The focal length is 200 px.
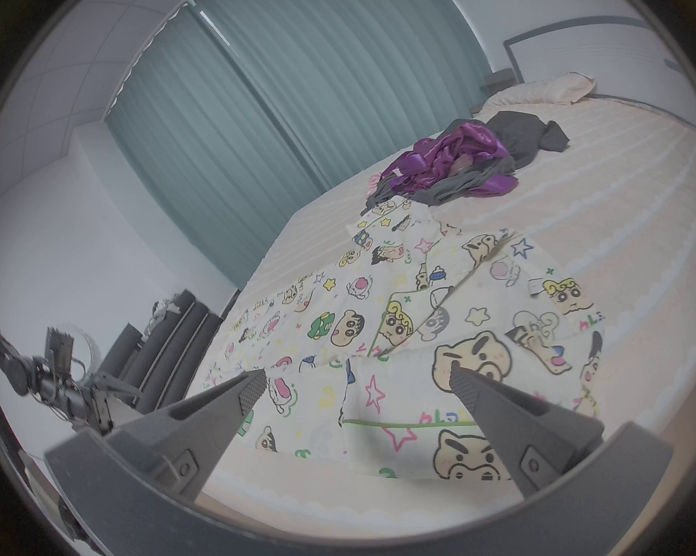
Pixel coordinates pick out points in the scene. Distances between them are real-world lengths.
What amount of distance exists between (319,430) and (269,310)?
319mm

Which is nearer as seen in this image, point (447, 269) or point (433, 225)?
point (447, 269)

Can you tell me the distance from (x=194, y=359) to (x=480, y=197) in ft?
7.055

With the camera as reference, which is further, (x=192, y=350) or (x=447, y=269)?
(x=192, y=350)

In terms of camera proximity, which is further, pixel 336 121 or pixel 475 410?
pixel 336 121

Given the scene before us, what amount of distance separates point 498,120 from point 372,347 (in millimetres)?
593

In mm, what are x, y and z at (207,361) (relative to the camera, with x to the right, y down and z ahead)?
(-382, 225, 438)

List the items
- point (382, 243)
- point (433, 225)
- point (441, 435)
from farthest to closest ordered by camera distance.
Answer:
point (382, 243) → point (433, 225) → point (441, 435)

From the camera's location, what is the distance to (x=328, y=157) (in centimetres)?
139.5

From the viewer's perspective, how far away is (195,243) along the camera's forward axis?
185.1 cm

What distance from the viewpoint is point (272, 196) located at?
1617mm

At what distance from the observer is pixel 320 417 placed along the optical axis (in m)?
0.162

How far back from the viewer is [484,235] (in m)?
0.193

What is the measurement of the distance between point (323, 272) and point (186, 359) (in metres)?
1.830

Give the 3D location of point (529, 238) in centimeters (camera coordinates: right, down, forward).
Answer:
(20.2, -4.3, 16.5)

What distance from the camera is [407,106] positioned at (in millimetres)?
1141

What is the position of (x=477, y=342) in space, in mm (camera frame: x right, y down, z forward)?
(82, 41, 106)

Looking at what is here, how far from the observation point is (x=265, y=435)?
17.0 centimetres

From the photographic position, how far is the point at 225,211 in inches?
66.27

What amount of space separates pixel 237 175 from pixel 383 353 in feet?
6.317

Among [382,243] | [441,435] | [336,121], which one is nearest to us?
[441,435]

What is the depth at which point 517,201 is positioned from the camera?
228 mm

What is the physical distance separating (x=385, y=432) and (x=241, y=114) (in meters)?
1.983
